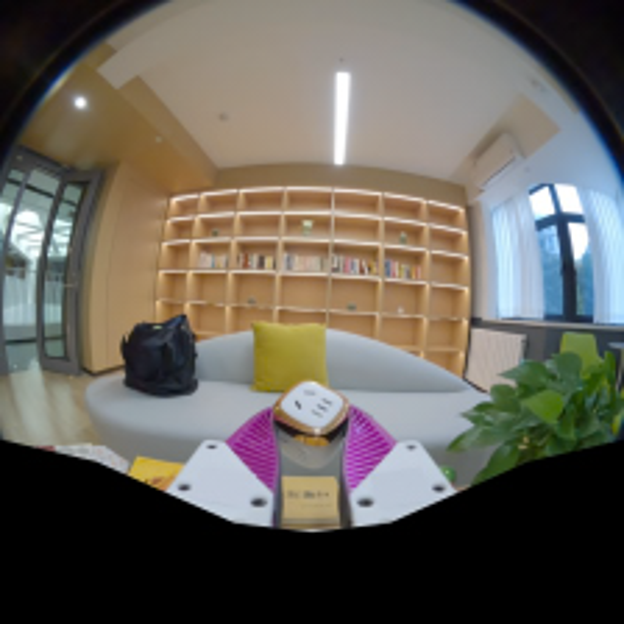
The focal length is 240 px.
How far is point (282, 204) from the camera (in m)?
2.566
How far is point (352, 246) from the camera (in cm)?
270.8
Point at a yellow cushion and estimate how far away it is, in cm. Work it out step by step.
Position in the image: (285, 355)
Endpoints: (254, 357), (324, 357)
Span in the image = 324 − 254 = 70 px
Real span ≈ 35.8 cm
Distance from the camera = focal length × real span ÷ span in the image = 240 × 35.8 ÷ 70 = 122.7 cm
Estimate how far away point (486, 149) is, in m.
1.573
